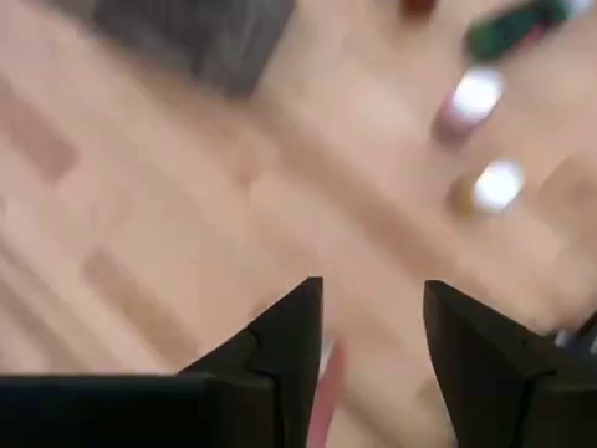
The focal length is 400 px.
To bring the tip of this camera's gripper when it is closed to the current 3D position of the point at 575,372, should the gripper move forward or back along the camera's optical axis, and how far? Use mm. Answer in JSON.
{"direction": "back", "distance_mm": 52}

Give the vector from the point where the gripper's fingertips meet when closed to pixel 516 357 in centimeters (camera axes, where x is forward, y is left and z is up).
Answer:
(-4.7, -1.3, -0.2)

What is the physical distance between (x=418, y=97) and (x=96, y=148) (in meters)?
0.306

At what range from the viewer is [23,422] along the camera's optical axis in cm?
3.8

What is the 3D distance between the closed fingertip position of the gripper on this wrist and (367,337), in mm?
266

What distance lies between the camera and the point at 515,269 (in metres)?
0.331

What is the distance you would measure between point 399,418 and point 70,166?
15.38 inches

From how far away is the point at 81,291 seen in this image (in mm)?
410

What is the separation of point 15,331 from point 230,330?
0.724 feet

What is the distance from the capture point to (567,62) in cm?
32.0

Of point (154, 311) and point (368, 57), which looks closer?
point (368, 57)

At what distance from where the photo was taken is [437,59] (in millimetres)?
341

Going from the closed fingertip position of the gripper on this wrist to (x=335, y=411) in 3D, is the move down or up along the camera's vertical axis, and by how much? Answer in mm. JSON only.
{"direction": "down", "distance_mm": 151}

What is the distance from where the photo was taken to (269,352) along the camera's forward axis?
0.215 feet

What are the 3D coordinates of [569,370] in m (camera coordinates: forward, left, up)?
(0.056, -0.041, -0.022)

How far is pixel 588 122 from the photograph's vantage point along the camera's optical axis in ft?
1.041

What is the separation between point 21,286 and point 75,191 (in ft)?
0.362

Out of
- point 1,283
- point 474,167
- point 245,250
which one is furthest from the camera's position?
point 1,283

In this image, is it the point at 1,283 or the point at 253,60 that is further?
the point at 1,283

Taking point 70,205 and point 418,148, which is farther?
point 70,205

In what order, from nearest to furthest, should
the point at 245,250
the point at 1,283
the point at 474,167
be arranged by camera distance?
1. the point at 474,167
2. the point at 245,250
3. the point at 1,283

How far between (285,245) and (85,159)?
21.3 cm

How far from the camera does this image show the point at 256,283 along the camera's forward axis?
0.376 m

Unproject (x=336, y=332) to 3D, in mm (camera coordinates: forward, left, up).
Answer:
(362, -35, -98)

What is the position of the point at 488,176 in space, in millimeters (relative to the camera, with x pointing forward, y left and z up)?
(245, -121, 30)

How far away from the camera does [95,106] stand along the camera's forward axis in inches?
15.95

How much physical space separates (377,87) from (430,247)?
0.487 feet
